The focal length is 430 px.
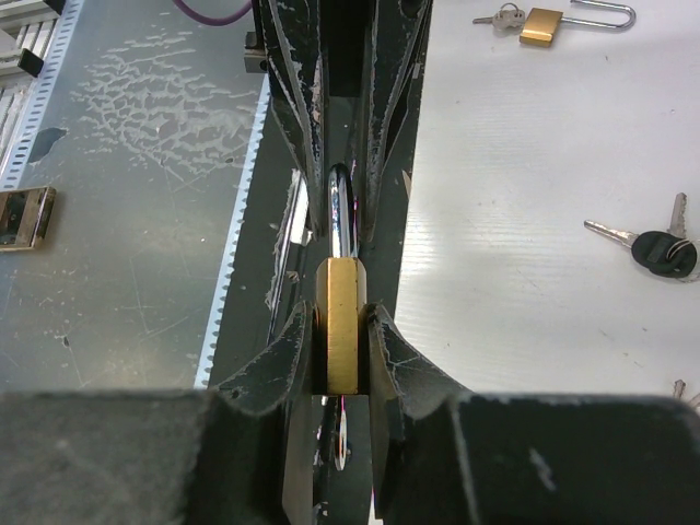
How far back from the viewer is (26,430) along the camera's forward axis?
1.29 inches

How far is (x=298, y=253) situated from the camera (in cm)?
38.1

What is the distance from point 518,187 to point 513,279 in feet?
0.24

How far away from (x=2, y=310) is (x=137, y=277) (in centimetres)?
19.2

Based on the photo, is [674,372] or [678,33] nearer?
[674,372]

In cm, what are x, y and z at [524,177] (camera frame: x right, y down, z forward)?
(13.8, -6.8, 33.7)

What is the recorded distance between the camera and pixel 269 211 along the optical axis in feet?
1.32

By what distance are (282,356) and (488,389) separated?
0.25 m

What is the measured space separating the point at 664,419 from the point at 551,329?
0.967 ft

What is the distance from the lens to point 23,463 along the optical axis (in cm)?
3.1

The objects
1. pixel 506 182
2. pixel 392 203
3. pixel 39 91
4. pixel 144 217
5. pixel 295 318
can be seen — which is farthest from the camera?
pixel 39 91

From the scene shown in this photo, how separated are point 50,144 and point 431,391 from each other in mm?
635

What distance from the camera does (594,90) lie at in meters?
0.34

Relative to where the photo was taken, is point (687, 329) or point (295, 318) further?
point (687, 329)

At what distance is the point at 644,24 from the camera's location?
33.8 centimetres

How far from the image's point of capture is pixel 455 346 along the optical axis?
1.050 feet

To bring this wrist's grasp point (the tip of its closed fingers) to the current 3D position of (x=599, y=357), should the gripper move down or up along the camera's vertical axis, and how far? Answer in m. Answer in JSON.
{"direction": "down", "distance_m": 0.046}

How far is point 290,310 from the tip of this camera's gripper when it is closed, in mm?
226

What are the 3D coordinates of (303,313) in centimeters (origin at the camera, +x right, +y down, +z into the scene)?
(-1.4, 1.5, 12.9)

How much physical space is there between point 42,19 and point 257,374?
0.79 meters

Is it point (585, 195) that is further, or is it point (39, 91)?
point (39, 91)

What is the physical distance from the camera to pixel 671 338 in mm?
277

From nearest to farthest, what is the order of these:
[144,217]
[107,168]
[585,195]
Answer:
[585,195] < [144,217] < [107,168]

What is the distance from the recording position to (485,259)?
33.0 centimetres

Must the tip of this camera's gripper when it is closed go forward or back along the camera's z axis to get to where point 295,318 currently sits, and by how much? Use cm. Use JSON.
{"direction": "back", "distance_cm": 2.5}

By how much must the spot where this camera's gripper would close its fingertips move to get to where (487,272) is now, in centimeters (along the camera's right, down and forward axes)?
(10.7, -1.0, 17.7)

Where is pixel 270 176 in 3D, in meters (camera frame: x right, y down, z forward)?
(-0.076, -0.084, 0.412)
